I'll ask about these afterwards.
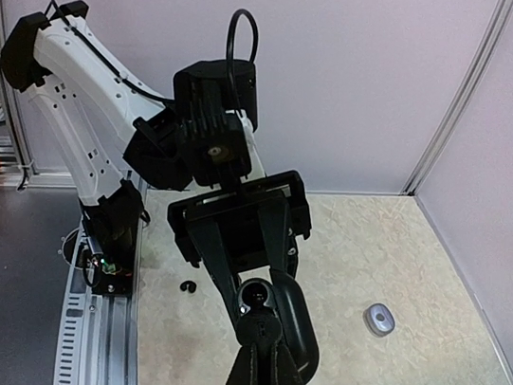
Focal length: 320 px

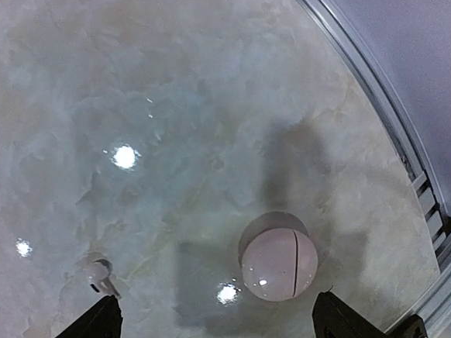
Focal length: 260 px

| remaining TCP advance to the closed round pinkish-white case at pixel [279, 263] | 5.5 cm |
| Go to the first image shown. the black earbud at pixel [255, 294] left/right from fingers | left 0.3 cm |
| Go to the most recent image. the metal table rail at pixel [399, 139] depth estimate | 17.3 cm |
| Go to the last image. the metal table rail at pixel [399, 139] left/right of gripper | right |
